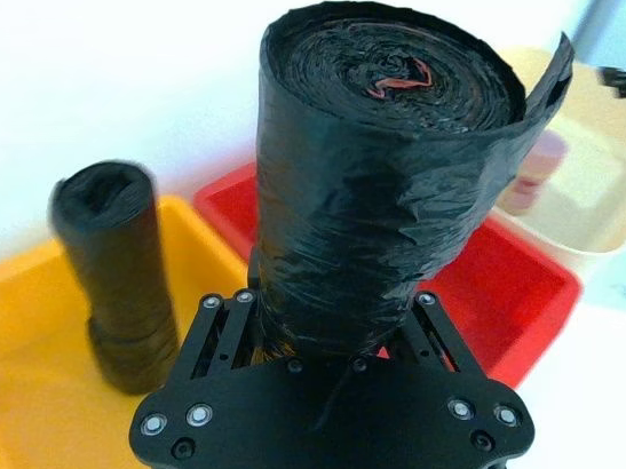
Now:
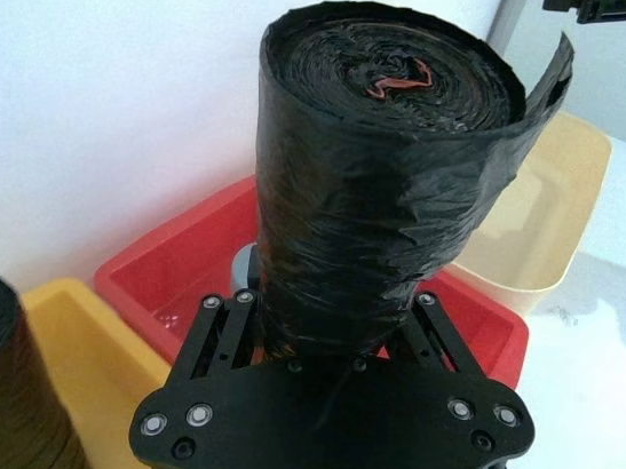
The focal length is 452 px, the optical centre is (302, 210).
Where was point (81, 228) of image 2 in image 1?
[187, 156]
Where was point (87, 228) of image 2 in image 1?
[191, 157]
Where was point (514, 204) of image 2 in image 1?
[592, 183]
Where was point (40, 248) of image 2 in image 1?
[155, 169]
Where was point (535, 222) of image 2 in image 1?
[612, 202]
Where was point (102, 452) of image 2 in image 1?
hidden
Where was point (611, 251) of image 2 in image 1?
out of view
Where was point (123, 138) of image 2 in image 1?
[227, 82]
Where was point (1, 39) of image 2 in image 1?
out of view
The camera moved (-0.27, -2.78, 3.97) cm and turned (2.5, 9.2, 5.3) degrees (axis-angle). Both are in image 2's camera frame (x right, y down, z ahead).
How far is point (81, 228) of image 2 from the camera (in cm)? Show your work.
In image 1: (187, 156)
Lens distortion: small
With the camera's turn undone = (187, 156) rotated by (-2.5, -9.2, -5.3) degrees = (102, 188)
Disparity in y = 188 - 228 = -40 px
Pixels from centre = 188 - 210 = -22 px
Depth = (focal length × move down - pixels from centre × move ahead) / disparity = (452 × (-2.78) - (-22) × 3.97) / (-40) = (-1256.56 - (-87.34)) / (-40) = -1169.22 / (-40) = 29.2 cm
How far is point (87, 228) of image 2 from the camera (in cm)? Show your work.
In image 1: (191, 157)
Lens distortion: small
With the camera's turn undone = (191, 157) rotated by (-2.5, -9.2, -5.3) degrees = (107, 189)
Disparity in y = 189 - 228 = -39 px
Pixels from centre = 189 - 210 = -21 px
Depth = (focal length × move down - pixels from centre × move ahead) / disparity = (452 × (-2.78) - (-21) × 3.97) / (-39) = (-1256.56 - (-83.37)) / (-39) = -1173.19 / (-39) = 30.1 cm
